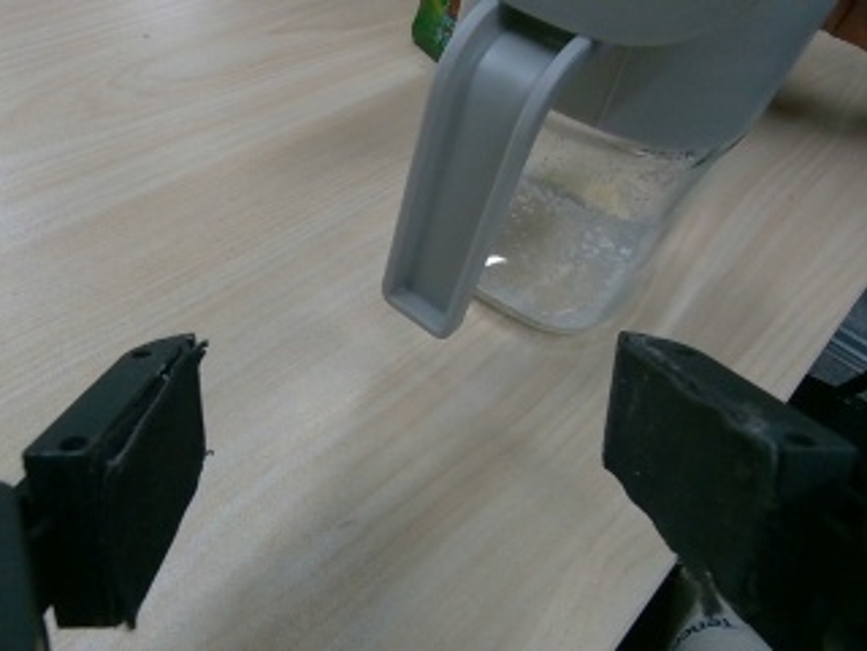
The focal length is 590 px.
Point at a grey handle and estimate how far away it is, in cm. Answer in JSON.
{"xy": [502, 71], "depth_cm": 11.0}
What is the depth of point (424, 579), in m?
0.132
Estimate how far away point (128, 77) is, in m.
0.243
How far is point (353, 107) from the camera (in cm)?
24.7
